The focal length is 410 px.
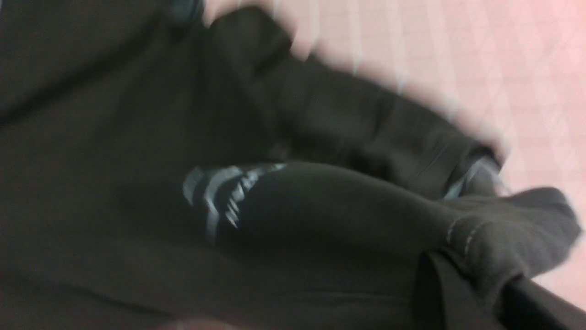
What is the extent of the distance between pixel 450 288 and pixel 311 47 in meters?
0.45

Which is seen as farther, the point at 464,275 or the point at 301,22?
the point at 301,22

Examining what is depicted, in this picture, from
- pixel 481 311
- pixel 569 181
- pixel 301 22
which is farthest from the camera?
pixel 301 22

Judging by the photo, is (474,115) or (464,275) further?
(474,115)

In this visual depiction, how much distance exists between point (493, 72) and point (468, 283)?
42.0 cm

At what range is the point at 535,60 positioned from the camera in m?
0.45

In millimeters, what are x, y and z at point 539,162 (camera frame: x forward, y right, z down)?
(406, 232, -10)

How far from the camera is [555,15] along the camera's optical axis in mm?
468

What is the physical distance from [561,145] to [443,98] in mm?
122

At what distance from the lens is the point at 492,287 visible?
8.9cm

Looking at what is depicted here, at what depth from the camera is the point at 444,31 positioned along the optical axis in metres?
0.48

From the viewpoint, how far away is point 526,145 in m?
0.41

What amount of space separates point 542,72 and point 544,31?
0.06 m

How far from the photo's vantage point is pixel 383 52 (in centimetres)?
48.2

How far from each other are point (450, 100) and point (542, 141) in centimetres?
9.8

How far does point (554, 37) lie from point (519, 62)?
51mm

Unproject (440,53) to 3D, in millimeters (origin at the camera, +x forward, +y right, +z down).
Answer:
(471, 157, -134)

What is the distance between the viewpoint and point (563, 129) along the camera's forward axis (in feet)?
1.36

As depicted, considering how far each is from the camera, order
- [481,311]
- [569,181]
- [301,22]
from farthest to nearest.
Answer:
[301,22], [569,181], [481,311]

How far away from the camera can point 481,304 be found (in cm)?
8.5

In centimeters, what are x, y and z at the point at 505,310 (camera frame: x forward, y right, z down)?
(8.3, 4.1, 2.8)

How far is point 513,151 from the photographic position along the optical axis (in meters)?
0.41

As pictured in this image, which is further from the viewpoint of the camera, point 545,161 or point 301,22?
point 301,22
